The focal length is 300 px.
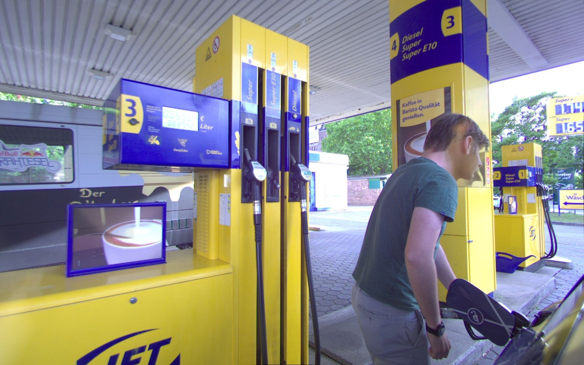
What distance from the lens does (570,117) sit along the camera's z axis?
1625 centimetres

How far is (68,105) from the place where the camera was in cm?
449

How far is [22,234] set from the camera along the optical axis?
4025 millimetres

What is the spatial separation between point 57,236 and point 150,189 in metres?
1.34

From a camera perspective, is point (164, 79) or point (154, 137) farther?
point (154, 137)

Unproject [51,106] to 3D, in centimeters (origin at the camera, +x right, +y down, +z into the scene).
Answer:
(-342, -100, 436)

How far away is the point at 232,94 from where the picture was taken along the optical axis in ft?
4.69

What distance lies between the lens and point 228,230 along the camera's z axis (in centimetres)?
1092

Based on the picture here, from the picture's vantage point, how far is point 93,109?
470cm

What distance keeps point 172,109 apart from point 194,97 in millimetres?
267

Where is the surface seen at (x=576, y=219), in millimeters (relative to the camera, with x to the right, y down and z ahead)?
(15081, 2042, 15775)

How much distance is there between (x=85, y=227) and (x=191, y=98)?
415cm

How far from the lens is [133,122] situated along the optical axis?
48.9 inches

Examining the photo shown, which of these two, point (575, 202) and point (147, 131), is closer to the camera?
point (147, 131)

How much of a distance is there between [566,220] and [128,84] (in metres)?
21.1

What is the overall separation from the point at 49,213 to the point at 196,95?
4161mm

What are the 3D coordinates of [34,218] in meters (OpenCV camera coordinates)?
(-3.40, 0.50, 4.04)

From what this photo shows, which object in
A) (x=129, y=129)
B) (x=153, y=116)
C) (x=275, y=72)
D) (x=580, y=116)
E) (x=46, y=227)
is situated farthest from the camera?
(x=580, y=116)

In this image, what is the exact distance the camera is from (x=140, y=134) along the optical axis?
4.44ft

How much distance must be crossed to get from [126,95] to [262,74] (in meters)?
0.61

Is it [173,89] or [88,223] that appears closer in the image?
[173,89]

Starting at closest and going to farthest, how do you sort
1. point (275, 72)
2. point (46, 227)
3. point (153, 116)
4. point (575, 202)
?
point (153, 116) → point (275, 72) → point (46, 227) → point (575, 202)

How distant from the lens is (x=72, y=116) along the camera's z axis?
448 cm
